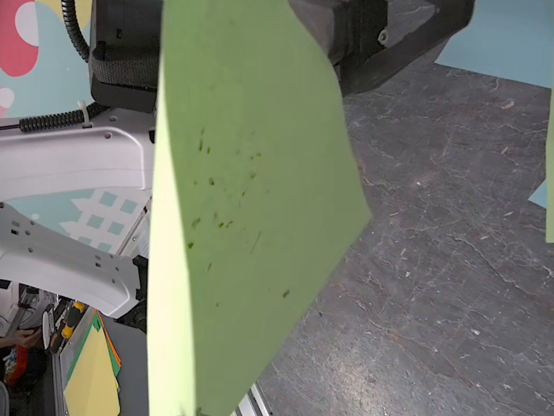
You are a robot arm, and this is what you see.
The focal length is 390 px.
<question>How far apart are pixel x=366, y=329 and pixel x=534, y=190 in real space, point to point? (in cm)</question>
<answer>17.7 centimeters</answer>
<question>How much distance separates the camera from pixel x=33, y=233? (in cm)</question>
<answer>34.6 centimeters</answer>
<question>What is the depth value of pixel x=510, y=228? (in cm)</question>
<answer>37.8 centimeters</answer>
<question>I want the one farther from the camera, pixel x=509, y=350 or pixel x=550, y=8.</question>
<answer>pixel x=550, y=8</answer>
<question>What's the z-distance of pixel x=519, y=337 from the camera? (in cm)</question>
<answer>34.9 centimeters</answer>
